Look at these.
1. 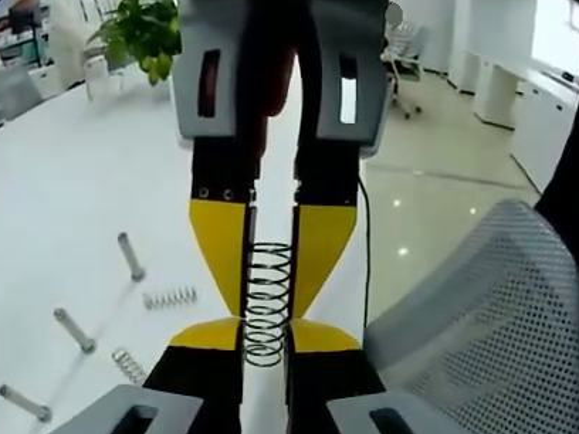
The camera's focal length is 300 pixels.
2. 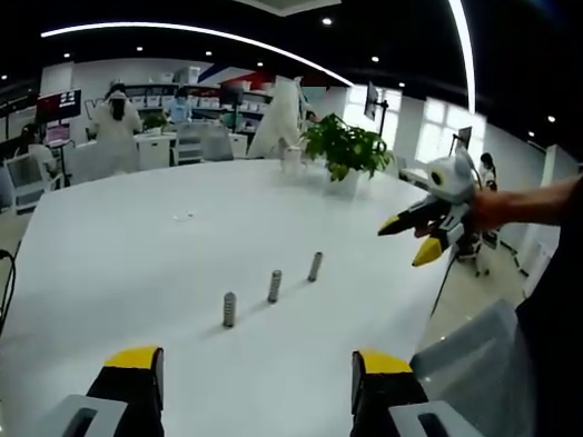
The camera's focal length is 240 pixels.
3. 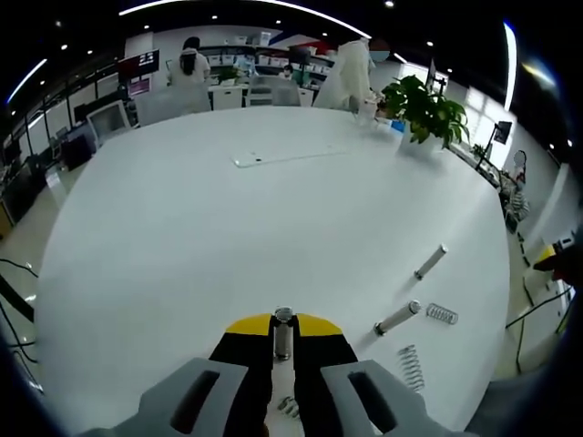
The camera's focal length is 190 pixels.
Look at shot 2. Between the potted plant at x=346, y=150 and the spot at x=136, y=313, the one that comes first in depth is the spot at x=136, y=313.
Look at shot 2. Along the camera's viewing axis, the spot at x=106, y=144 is 97.7 cm out.
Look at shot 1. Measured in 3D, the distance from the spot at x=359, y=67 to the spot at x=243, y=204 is 6.6 cm.
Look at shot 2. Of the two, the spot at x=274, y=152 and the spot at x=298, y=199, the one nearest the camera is the spot at x=298, y=199.
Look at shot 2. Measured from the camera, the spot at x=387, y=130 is 522.7 cm away.
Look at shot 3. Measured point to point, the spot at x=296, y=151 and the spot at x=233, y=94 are 248.7 cm apart.
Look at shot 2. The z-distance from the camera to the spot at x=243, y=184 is 90.2 cm.
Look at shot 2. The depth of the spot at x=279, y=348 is 27.2 cm.
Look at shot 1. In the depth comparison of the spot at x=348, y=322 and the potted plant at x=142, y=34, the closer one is the spot at x=348, y=322.
